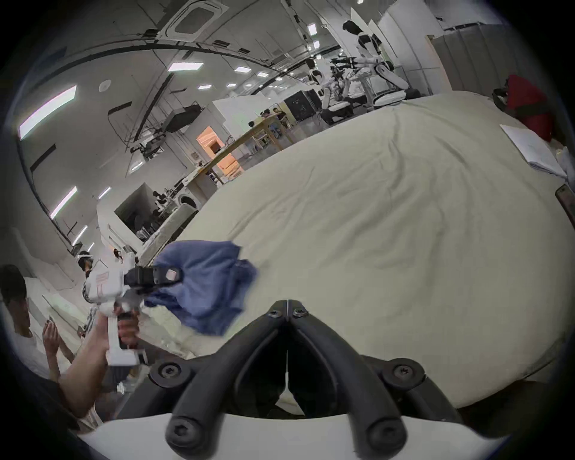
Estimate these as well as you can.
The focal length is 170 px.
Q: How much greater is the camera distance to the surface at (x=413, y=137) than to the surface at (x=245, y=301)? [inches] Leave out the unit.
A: 2.7
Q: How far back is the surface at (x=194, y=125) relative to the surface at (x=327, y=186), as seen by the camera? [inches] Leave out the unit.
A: 222.3
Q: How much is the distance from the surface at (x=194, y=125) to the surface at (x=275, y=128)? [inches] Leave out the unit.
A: 151.9
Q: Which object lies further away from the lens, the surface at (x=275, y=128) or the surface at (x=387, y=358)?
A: surface at (x=275, y=128)
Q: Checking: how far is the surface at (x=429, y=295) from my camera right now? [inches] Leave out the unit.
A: 4.8
